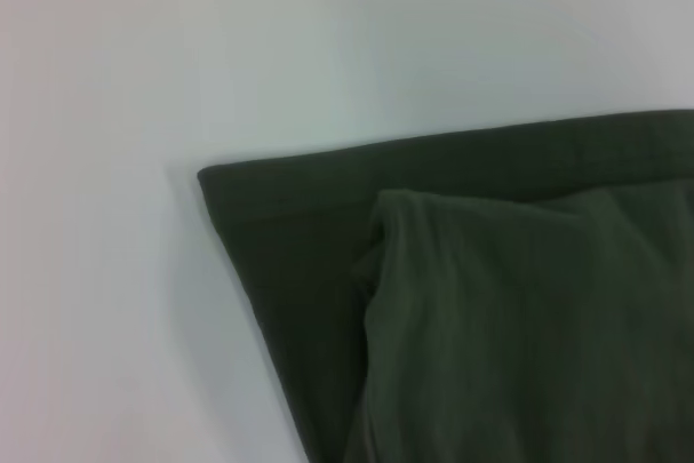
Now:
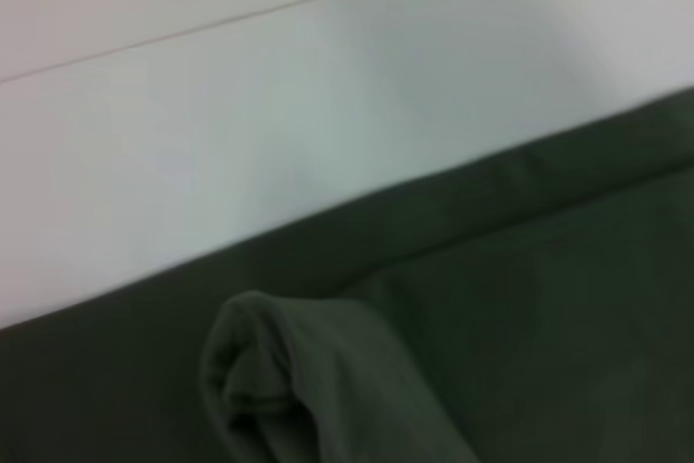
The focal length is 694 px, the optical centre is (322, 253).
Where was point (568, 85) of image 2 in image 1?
out of view
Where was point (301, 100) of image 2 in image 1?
out of view
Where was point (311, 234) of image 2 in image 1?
[407, 144]
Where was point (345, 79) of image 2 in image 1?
out of view
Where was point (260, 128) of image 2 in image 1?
[369, 13]
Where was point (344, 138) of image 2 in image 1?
[464, 52]
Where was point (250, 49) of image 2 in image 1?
out of view
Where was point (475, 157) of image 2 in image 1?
[609, 115]
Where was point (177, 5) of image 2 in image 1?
out of view
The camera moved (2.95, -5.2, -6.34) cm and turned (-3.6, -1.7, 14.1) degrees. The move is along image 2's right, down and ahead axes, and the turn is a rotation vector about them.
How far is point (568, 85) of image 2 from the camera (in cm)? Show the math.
Match in image 1: out of view, so can't triangulate
Depth by eye ≈ 35.3 cm
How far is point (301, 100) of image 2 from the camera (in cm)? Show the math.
Match in image 1: out of view, so can't triangulate
Depth by eye ≈ 33.0 cm
